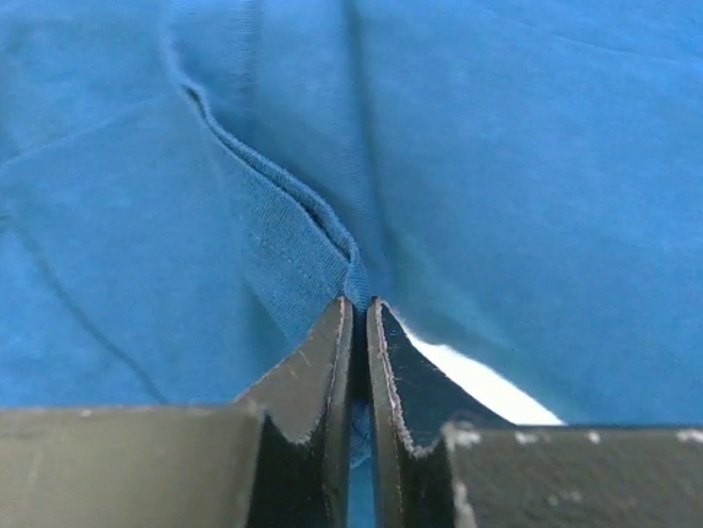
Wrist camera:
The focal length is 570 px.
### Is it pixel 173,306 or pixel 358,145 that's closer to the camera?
Pixel 358,145

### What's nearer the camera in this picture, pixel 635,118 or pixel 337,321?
Pixel 337,321

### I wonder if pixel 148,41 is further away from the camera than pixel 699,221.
Yes

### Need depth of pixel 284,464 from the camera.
1.7 inches

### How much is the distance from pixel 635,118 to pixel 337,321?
4.1 inches

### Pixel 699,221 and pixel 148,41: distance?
7.1 inches

